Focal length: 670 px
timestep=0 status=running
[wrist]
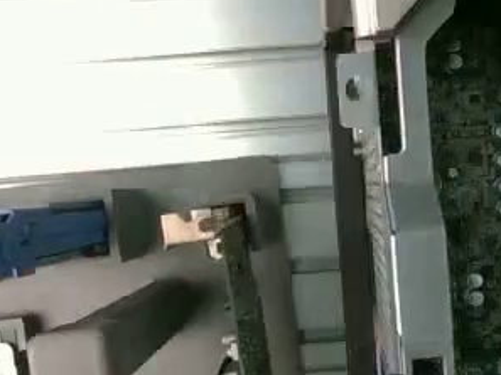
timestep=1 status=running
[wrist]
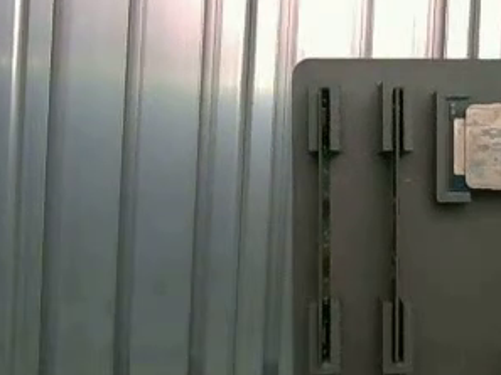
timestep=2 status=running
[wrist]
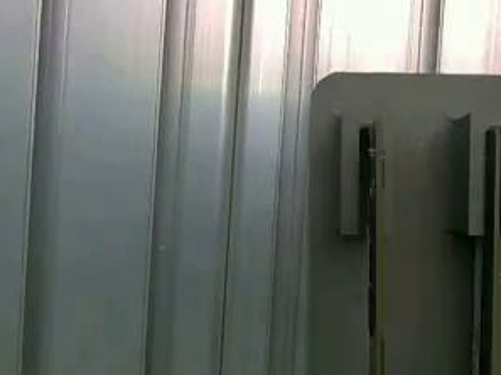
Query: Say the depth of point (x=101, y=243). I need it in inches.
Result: 8.7 inches.
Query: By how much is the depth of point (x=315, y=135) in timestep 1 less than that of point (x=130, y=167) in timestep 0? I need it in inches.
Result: 2.0 inches.
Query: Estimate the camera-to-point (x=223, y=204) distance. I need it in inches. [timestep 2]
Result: 8.5 inches.
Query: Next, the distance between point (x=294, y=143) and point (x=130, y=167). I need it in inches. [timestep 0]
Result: 3.6 inches.
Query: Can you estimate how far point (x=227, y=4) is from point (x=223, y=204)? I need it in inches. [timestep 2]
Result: 2.5 inches.
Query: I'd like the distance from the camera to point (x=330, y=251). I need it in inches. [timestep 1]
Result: 13.3 inches.
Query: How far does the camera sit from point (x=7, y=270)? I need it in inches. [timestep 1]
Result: 14.4 inches.
